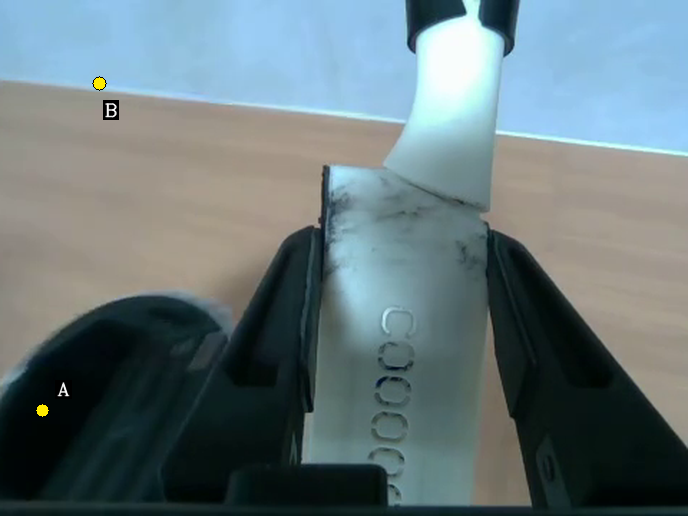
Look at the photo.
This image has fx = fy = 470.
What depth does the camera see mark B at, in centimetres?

It's about 90.6cm away.

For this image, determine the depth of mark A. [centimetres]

Estimated at 26.9cm.

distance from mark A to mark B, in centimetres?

Around 81.3cm, point to point.

